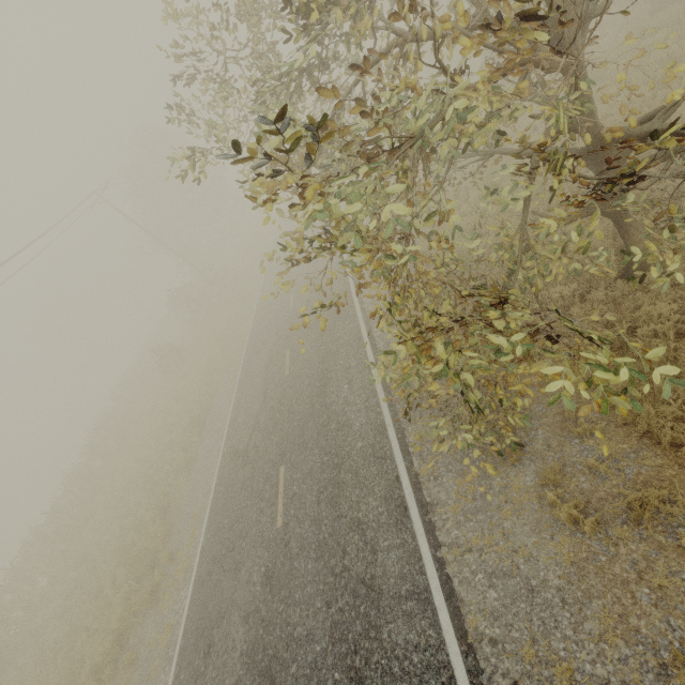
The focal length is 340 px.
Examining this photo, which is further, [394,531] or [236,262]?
[236,262]

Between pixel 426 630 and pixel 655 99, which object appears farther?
pixel 655 99

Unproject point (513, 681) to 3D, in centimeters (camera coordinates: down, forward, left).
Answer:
(447, 452, -225)

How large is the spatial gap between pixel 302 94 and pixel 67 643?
1808 centimetres

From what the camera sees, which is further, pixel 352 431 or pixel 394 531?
pixel 352 431

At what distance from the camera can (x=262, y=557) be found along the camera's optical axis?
838 cm

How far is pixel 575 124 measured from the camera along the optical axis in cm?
460

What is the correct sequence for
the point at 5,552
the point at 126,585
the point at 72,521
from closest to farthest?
1. the point at 126,585
2. the point at 72,521
3. the point at 5,552

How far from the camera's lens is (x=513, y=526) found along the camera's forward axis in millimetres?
5590

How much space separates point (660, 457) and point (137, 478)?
19703 millimetres

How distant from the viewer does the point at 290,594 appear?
721 centimetres

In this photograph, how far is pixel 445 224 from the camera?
12859 mm

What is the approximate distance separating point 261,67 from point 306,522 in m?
9.38

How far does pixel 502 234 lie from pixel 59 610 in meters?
21.5

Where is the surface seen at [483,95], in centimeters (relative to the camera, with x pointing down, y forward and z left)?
(-232, 321, -132)

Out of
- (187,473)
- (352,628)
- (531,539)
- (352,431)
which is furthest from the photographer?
(187,473)

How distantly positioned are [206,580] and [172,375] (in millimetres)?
18989

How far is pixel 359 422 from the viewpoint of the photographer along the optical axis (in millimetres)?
9172

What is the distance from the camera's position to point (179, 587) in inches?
404

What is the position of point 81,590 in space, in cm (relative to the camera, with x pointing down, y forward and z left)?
(993, 1373, 1045)
